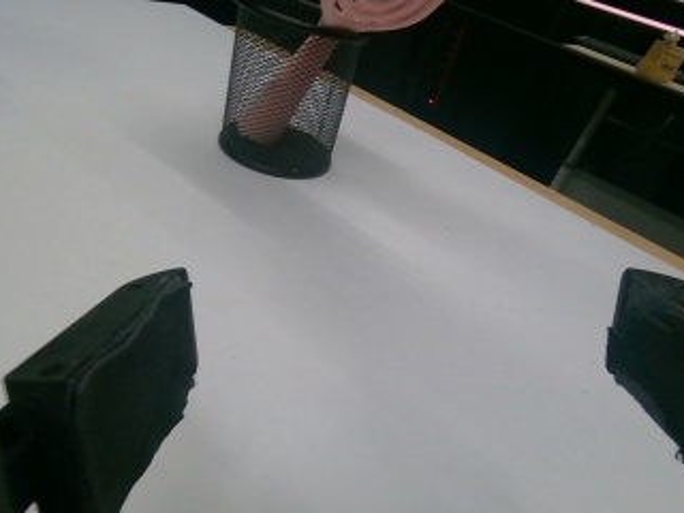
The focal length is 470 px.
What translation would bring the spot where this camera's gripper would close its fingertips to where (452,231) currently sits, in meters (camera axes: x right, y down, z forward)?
(0.064, -0.024, 0.212)

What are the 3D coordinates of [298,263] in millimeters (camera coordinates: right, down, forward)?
(-23, 4, 247)

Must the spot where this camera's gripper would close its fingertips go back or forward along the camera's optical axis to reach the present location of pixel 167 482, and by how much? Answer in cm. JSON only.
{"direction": "forward", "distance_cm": 3.1}

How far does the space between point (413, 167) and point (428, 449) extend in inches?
10.72

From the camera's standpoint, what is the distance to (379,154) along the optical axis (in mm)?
404

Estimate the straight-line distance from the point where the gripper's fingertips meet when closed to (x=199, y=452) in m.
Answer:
0.093

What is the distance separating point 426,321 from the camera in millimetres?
236

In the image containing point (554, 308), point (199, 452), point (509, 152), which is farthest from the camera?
point (509, 152)

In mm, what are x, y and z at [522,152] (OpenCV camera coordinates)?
(656, -376, 1655)

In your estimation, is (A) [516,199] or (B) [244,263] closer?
(B) [244,263]

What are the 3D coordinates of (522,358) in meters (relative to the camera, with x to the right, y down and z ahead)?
(0.092, 0.052, 0.232)

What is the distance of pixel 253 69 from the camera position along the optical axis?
0.287 metres

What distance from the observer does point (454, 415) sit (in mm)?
191

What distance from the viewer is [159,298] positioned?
0.078 metres

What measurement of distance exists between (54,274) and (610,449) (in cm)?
24.9

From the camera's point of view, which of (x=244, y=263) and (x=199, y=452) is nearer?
(x=199, y=452)

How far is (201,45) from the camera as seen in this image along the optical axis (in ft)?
1.712

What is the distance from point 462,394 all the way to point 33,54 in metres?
0.405

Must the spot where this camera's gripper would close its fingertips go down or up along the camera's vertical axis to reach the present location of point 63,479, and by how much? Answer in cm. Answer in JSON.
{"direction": "down", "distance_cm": 2.1}

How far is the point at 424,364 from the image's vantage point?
0.693 feet

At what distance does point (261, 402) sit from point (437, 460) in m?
0.069

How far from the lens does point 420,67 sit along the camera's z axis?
1919 millimetres

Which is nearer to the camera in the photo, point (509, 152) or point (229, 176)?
point (229, 176)

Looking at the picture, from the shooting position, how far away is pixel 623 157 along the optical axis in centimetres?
150.9

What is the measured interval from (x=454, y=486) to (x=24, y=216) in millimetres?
220

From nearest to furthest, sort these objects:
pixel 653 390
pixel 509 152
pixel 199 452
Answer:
pixel 653 390
pixel 199 452
pixel 509 152

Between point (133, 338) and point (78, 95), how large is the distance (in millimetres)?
335
